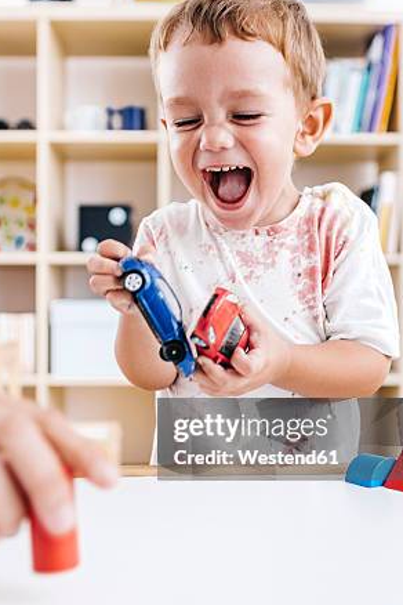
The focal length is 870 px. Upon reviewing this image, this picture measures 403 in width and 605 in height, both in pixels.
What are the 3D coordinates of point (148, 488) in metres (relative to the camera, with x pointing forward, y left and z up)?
(0.61, 0.04, -0.13)

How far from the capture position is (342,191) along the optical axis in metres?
0.96

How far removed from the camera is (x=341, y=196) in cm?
94

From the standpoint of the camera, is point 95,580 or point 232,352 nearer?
point 95,580

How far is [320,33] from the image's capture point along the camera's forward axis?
2.41 m

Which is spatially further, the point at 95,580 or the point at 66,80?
the point at 66,80

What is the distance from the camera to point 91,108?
95.6 inches

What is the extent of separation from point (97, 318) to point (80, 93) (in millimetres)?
760

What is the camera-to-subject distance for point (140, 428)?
8.64ft

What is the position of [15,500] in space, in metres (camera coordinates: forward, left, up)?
(0.29, 0.06, -0.06)

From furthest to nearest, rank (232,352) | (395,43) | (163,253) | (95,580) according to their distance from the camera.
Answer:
(395,43)
(163,253)
(232,352)
(95,580)

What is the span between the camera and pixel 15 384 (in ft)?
6.87

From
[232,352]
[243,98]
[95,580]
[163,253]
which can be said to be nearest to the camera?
[95,580]

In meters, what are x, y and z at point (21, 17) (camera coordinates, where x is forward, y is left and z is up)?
(2.37, 0.49, 0.77)

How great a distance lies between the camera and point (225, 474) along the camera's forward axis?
65 centimetres

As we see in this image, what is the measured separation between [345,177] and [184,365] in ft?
7.10

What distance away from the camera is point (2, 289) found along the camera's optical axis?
2.66m

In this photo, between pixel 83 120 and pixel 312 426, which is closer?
pixel 312 426

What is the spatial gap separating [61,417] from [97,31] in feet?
7.51

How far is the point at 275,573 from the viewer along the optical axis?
1.34ft

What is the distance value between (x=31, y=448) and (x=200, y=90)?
522 mm

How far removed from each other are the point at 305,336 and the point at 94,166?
74.6 inches

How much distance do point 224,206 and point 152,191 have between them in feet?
5.95
